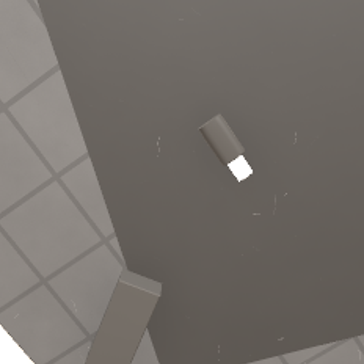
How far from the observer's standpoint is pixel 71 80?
0.333 m

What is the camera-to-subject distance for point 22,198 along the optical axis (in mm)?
349

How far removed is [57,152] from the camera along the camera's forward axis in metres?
0.343

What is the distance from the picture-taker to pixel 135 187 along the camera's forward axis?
34.7 centimetres

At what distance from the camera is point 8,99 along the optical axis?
0.336 m

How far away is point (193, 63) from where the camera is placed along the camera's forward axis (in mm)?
331

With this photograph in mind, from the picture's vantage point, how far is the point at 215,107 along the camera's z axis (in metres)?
0.336

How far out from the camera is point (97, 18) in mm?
326

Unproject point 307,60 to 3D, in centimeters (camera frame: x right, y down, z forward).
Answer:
(8.5, -8.1, 33.0)

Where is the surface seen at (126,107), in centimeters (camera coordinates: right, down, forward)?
(-3.8, -5.0, 33.6)
